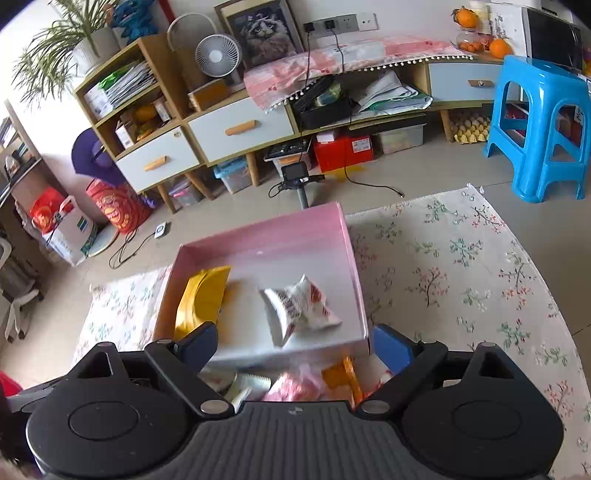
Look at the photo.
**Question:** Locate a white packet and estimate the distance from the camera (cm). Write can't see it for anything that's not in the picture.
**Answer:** <301, 308>, 27.1 centimeters

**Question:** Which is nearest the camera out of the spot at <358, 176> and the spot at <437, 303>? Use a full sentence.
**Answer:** Between the spot at <437, 303> and the spot at <358, 176>, the nearer to the camera turns out to be the spot at <437, 303>.

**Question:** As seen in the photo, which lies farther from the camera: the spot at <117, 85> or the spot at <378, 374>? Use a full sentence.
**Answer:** Depth comparison of the spot at <117, 85> and the spot at <378, 374>: the farther is the spot at <117, 85>.

